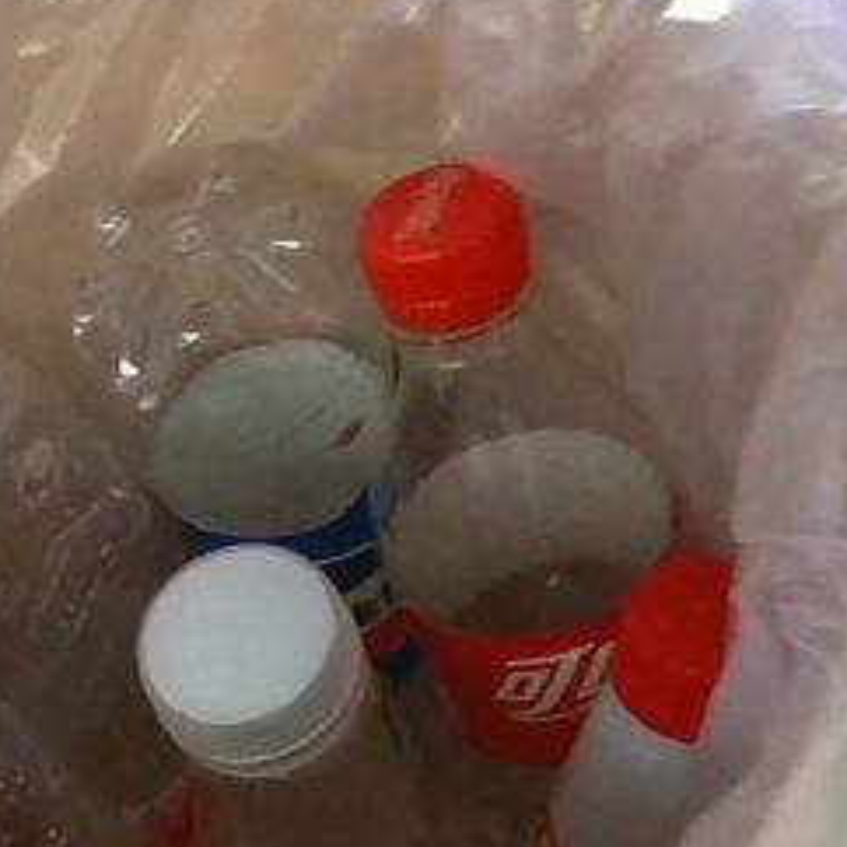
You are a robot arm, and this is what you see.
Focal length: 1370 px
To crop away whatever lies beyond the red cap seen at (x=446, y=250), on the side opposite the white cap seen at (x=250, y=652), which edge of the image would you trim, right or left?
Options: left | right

right

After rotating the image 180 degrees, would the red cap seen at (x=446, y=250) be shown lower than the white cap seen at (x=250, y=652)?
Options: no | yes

yes

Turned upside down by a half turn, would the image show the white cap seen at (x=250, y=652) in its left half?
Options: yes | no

no

